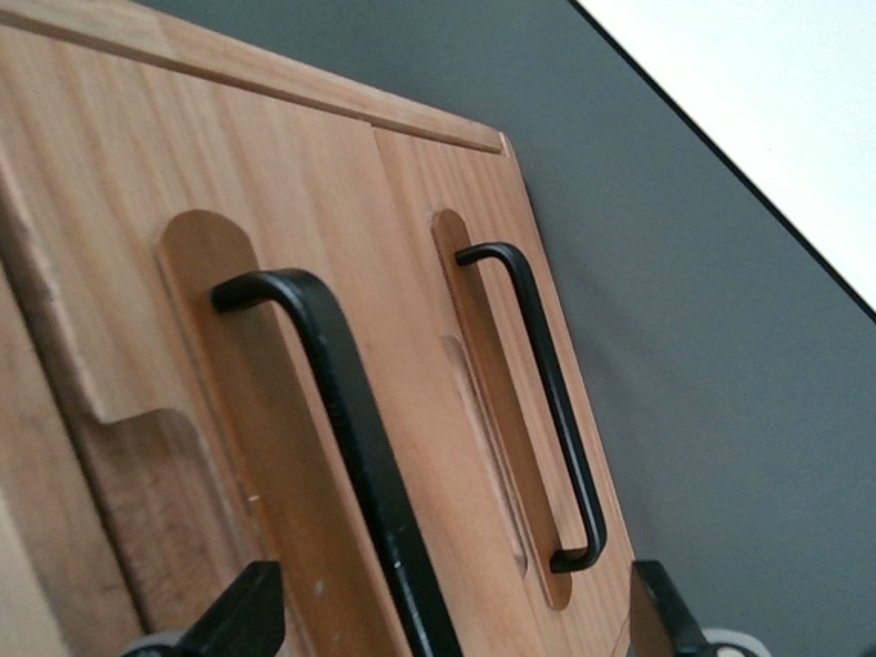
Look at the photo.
Operator: how far left or right do the fingers have to go to be in line with the handle @ (566,561)
A) 4.7 cm to the right
B) 4.7 cm to the left
Robot: A) 4.7 cm to the right
Operator: Moving forward 20 cm along where it's aimed, does the hand stay short of the handle @ (566,561)?
A) Yes
B) No
Robot: B) No
